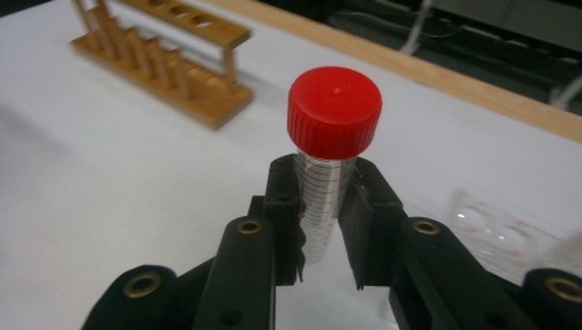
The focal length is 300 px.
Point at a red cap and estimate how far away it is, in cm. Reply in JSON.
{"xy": [334, 95], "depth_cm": 5.4}
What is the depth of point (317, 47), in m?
0.433
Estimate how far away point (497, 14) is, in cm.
136.8
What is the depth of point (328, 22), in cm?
179.5
